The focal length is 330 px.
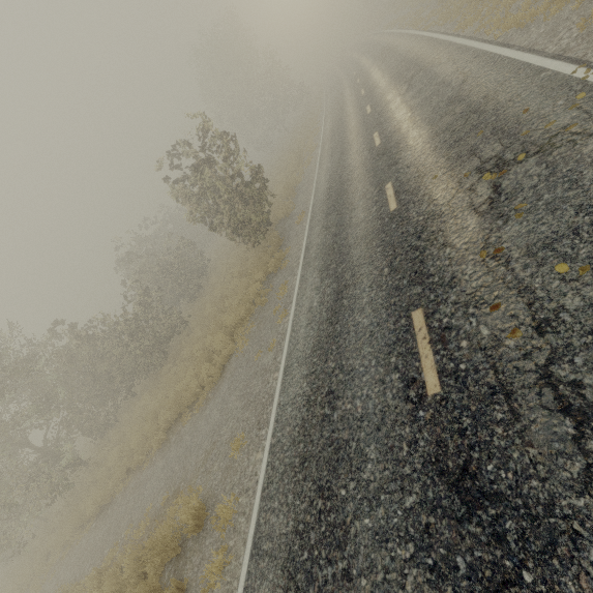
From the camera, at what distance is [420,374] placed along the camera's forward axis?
14.3 ft

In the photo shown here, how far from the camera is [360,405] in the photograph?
4.89m

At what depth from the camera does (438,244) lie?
18.9 feet

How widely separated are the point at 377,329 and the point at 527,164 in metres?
3.45

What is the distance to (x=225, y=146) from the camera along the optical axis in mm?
12526

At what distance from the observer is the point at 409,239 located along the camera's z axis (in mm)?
6540

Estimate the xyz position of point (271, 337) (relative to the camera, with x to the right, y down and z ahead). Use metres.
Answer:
(-0.74, 1.24, 9.72)

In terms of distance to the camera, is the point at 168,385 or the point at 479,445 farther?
the point at 168,385

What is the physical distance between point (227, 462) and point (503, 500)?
609 cm

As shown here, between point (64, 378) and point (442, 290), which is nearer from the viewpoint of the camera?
point (442, 290)

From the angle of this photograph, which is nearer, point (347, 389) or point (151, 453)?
point (347, 389)

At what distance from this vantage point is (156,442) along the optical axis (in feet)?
40.6

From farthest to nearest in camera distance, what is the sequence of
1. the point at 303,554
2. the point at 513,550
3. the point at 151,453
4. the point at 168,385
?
the point at 168,385, the point at 151,453, the point at 303,554, the point at 513,550

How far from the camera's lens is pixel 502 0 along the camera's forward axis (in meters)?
11.4

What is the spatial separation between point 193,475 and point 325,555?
587 cm

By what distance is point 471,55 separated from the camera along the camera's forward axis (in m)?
10.1

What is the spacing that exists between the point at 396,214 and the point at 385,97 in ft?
32.9

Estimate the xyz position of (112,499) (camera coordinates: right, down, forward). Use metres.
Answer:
(-7.65, 8.42, 13.23)

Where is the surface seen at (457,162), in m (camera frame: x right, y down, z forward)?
(3.25, -2.68, 6.88)

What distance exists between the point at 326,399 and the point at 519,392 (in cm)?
298

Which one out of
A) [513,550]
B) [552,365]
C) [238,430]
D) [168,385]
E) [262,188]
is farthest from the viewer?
[168,385]

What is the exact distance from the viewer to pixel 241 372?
9.97m

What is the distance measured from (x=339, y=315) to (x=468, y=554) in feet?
14.9
